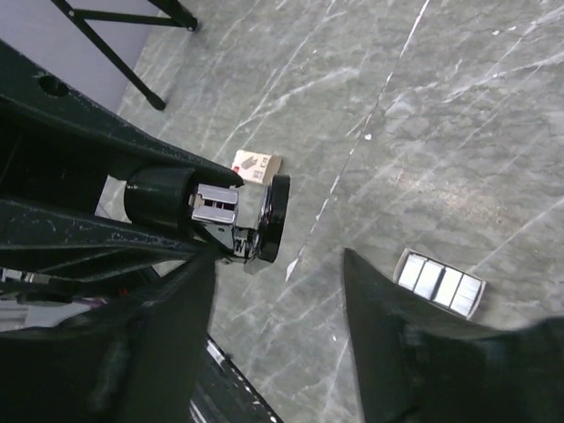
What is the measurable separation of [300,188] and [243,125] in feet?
0.41

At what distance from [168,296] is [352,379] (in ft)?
0.76

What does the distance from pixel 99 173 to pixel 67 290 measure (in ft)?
1.14

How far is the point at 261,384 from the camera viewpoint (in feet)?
1.09

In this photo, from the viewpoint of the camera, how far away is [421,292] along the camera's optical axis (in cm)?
25.0

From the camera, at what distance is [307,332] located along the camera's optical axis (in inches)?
12.32

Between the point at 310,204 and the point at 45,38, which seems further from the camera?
the point at 45,38

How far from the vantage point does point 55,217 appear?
129 mm

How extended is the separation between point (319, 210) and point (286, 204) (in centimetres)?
19.8

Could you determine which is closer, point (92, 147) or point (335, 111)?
point (92, 147)

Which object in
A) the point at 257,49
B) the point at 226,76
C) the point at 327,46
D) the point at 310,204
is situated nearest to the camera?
the point at 310,204

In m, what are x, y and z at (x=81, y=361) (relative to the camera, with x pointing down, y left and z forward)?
(0.023, 0.031, 0.055)

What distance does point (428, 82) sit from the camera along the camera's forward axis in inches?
11.45

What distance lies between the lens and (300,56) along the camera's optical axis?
39.0cm

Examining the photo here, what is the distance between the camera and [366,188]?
1.005ft

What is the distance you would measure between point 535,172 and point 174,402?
0.25 metres

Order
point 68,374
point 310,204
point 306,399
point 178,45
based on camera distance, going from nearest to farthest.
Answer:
point 68,374 → point 306,399 → point 310,204 → point 178,45

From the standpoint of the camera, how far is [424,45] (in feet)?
0.98

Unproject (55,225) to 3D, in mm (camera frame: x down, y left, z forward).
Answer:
(5, 80, 128)

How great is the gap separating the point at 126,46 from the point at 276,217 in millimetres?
660

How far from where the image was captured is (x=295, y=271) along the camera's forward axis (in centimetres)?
33.5

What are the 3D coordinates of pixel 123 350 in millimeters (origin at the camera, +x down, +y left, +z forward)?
(27, 30, 68)

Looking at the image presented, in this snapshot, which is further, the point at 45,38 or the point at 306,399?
the point at 45,38
